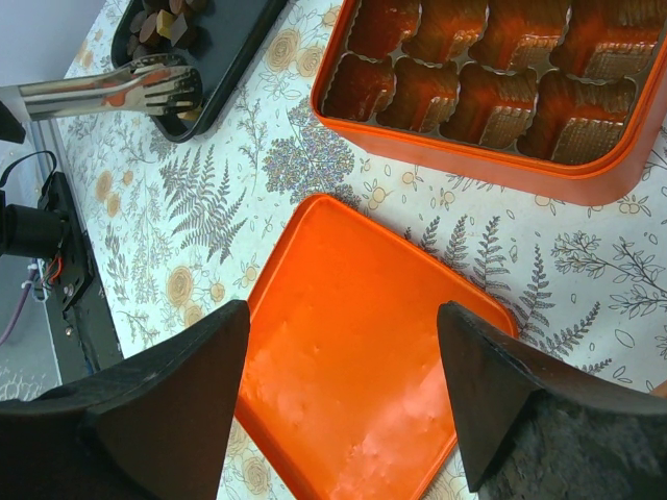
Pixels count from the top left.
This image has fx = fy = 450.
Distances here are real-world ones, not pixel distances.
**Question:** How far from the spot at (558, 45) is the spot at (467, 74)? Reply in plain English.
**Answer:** The distance from the spot at (467, 74) to the spot at (558, 45) is 46 mm.

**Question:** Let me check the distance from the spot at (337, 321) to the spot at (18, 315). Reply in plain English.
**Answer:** The spot at (337, 321) and the spot at (18, 315) are 564 mm apart.

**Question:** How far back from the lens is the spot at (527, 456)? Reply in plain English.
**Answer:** The spot at (527, 456) has a depth from the camera of 75 mm.

